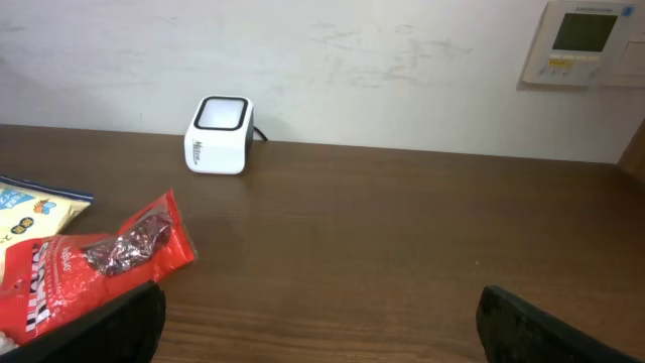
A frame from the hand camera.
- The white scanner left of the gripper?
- yes
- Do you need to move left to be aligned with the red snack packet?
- yes
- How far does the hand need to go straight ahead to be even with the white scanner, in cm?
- Still 38.4 centimetres.
